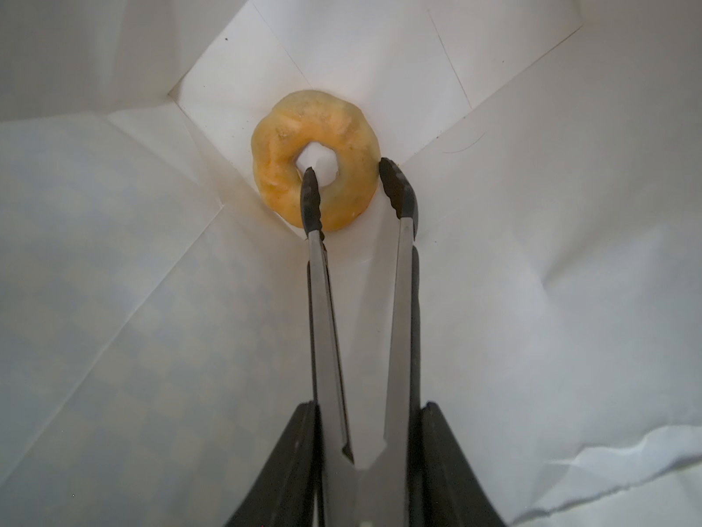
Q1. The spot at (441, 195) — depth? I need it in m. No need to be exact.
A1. 0.19 metres

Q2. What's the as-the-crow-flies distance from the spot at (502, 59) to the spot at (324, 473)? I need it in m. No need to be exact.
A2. 0.23 metres

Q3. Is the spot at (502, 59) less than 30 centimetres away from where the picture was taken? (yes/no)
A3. yes

